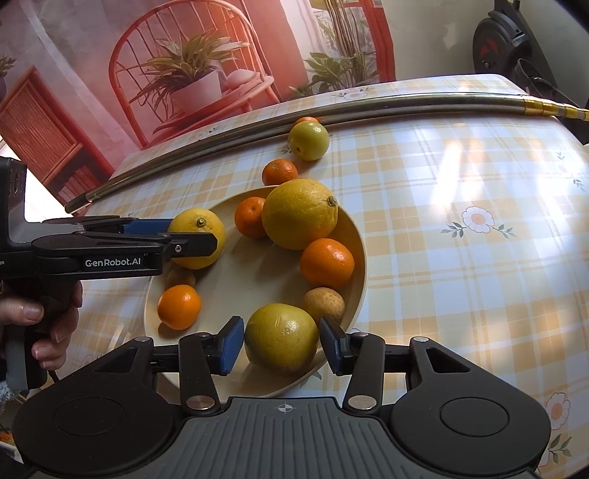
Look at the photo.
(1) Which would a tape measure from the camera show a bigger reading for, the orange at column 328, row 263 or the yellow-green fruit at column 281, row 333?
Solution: the orange
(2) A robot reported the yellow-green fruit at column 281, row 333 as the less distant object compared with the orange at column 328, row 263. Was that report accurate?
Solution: yes
